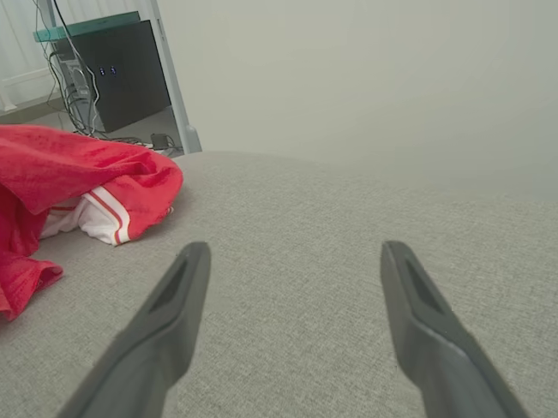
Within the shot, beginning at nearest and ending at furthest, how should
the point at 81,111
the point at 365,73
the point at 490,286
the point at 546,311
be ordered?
the point at 546,311 < the point at 490,286 < the point at 365,73 < the point at 81,111

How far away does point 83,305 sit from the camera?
294 mm

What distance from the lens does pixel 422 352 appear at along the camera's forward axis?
7.7 centimetres

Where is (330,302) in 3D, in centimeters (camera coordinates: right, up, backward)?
(3.0, -5.6, -25.1)

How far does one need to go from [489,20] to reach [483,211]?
38.7 centimetres

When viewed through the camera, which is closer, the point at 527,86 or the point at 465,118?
the point at 527,86

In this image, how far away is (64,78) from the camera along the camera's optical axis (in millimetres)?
2119

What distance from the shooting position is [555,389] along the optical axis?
0.584ft

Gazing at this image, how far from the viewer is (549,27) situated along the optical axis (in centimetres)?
54.0

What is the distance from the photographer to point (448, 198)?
0.362m

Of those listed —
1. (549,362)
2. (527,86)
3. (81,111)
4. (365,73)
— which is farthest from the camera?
(81,111)

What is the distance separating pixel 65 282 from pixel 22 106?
3.056 meters

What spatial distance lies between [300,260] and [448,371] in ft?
0.742

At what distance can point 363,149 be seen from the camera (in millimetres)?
830

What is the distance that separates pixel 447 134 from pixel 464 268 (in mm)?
496

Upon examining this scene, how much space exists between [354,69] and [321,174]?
1.270 ft

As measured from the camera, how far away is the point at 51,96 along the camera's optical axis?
2940 millimetres

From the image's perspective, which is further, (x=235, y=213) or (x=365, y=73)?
(x=365, y=73)

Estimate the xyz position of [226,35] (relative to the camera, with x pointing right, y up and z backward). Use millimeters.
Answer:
(-114, 374, -919)

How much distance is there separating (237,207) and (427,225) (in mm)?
168

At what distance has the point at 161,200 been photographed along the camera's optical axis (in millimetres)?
374

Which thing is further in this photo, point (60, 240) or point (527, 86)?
point (527, 86)

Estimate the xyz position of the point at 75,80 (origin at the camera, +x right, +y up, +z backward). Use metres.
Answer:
(-1.004, 0.635, -2.103)
